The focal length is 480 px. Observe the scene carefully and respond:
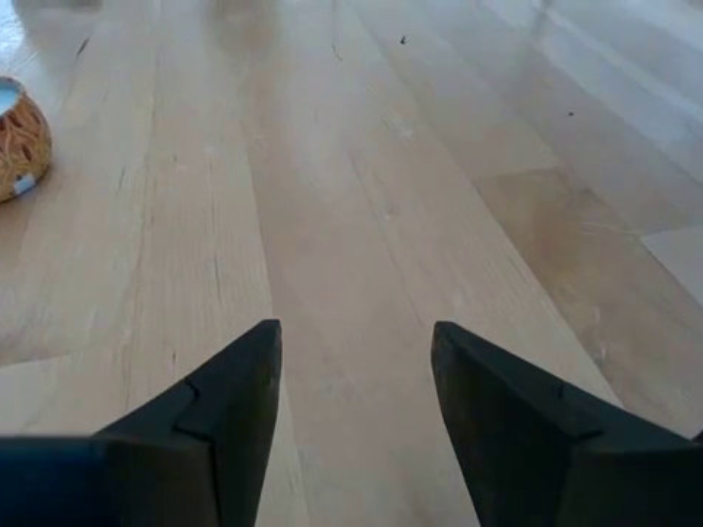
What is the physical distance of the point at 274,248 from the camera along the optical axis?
7.14 inches

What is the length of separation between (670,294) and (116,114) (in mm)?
263

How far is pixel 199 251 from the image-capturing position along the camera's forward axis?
18.0 cm

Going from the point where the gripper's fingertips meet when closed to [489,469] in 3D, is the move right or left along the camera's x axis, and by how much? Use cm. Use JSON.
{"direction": "right", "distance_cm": 2.0}

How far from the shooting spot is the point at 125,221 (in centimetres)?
19.0

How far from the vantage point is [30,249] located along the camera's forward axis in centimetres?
17.8

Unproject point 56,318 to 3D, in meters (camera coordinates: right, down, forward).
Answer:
(-0.101, 0.019, 0.156)

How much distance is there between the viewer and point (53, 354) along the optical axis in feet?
0.480

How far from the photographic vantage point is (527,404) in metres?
0.070

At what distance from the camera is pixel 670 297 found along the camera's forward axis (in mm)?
170

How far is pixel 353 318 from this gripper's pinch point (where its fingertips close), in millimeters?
50

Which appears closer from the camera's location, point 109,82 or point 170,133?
point 170,133

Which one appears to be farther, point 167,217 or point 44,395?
point 167,217

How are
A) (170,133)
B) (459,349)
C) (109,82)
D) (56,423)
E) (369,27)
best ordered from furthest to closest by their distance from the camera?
(369,27) > (109,82) > (170,133) > (56,423) > (459,349)

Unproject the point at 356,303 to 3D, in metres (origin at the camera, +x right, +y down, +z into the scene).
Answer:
(0.001, 0.014, 0.164)

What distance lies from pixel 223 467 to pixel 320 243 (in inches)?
5.00

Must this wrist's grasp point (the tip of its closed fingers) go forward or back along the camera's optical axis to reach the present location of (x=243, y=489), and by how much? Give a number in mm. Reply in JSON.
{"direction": "back", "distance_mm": 37}

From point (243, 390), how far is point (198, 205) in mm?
142

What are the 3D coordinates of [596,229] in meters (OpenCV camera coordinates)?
(0.095, -0.013, 0.193)

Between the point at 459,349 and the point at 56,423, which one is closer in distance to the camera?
the point at 459,349

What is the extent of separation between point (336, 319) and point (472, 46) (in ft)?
0.760

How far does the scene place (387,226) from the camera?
19.1cm

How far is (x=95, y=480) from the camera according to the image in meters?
0.033

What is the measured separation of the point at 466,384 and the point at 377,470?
0.051 meters

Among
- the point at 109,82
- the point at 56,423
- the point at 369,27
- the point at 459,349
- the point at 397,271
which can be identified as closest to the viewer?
the point at 459,349

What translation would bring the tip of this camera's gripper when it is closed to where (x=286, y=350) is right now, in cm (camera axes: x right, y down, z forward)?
(-2.4, 0.9, 4.1)

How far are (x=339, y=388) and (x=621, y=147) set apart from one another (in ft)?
0.599
